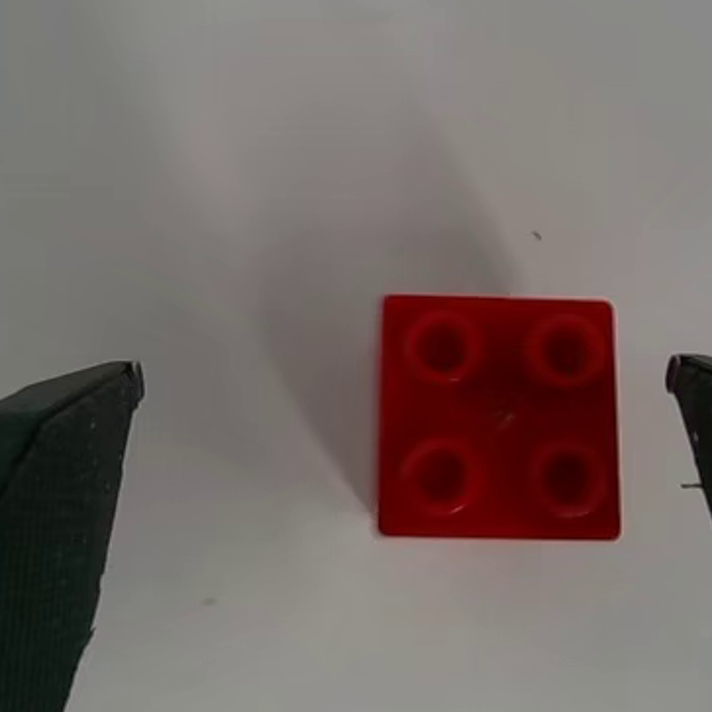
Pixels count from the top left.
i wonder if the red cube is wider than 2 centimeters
yes
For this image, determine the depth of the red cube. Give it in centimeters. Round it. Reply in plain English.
The estimated depth of the red cube from the camera is 10 centimeters.
